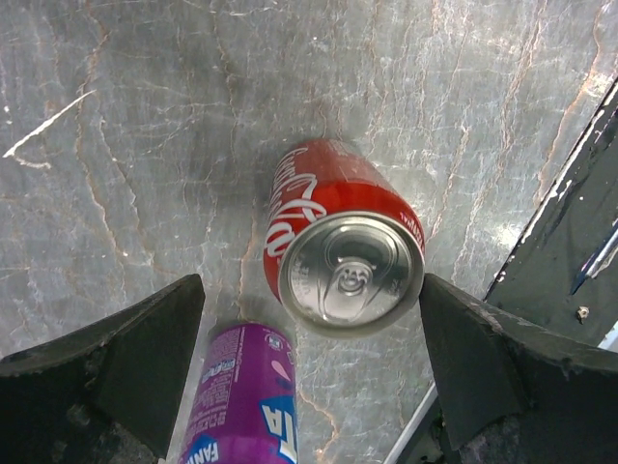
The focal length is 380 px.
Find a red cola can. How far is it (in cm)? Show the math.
Location: (344, 246)
Endpoints: (268, 230), (423, 249)
Apparent size = sqrt((423 - 268)^2 + (249 - 230)^2) = 156 px
Actual size: about 5.8 cm
Distance = focal length * actual size / apparent size = 380 * 5.8 / 156 = 14.1 cm
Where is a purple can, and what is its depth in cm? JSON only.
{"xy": [243, 413], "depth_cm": 20.0}
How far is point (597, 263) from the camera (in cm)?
27.6
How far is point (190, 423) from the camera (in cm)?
20.7
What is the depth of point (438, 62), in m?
0.217
